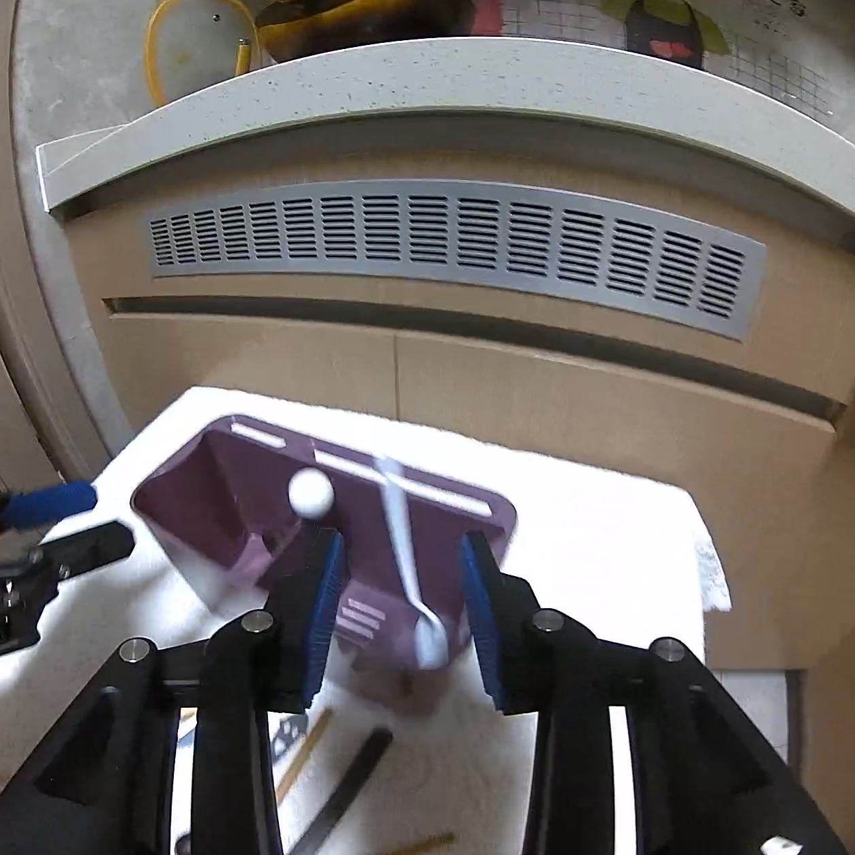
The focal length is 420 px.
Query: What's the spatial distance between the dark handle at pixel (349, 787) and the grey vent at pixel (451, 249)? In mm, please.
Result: 354 mm
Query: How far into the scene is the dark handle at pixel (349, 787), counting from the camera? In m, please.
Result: 0.162 m
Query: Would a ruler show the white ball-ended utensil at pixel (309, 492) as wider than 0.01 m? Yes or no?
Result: yes
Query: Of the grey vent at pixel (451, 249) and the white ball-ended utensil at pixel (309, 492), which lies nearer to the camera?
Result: the white ball-ended utensil
